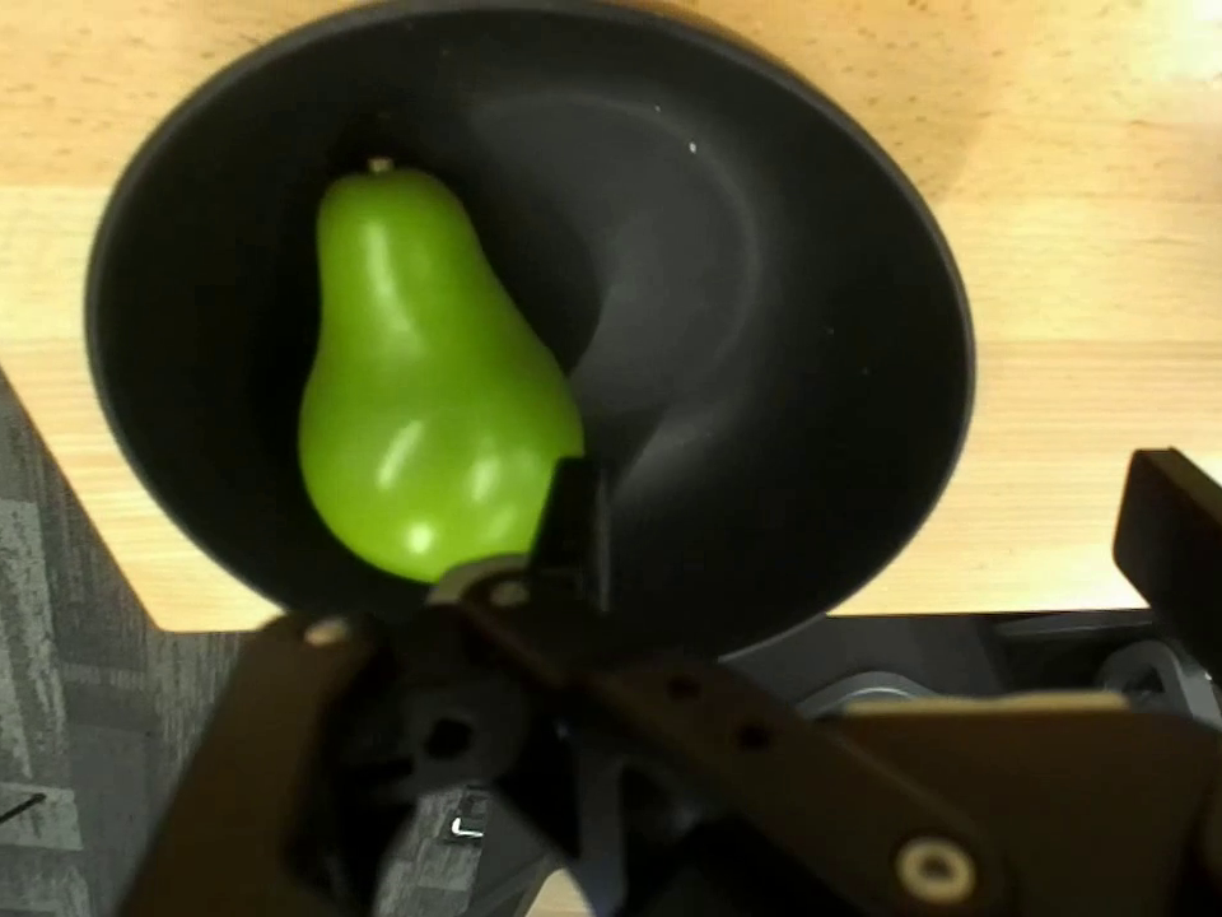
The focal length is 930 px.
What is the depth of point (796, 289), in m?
0.218
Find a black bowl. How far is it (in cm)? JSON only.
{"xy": [801, 333], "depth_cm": 22.2}
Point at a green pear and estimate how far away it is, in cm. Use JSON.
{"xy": [432, 383], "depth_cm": 19.3}
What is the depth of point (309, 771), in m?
0.085
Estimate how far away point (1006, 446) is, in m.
0.254
